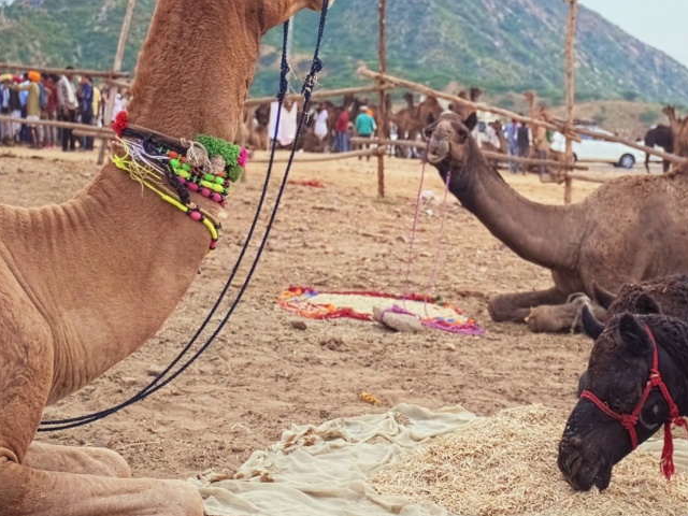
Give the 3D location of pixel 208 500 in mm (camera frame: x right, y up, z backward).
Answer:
(-563, -1014, -5189)

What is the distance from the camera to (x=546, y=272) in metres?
12.6

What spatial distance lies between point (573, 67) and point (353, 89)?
10.9ft

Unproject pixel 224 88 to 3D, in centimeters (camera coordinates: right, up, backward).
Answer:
(-43, 61, -438)

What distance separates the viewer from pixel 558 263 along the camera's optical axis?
9.60 metres

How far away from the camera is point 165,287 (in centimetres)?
429

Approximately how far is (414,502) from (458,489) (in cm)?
30

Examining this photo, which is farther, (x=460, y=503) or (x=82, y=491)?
(x=460, y=503)

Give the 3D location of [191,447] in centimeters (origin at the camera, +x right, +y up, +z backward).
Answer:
(-73, -92, -603)

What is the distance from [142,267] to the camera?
4274 mm

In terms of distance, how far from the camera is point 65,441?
603 centimetres

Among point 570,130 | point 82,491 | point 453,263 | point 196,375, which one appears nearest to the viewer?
point 82,491

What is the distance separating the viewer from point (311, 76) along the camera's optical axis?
458 centimetres

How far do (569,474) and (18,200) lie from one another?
1058 centimetres

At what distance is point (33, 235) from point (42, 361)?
0.50 m

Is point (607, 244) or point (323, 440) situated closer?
point (323, 440)

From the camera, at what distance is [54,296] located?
419 cm

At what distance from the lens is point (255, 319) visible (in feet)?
29.9

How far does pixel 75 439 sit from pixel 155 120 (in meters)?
2.30

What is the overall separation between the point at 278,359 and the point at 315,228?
20.7 ft

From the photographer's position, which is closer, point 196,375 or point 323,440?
point 323,440

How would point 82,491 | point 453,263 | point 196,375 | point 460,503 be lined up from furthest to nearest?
point 453,263 → point 196,375 → point 460,503 → point 82,491

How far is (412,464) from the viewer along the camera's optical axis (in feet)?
19.0
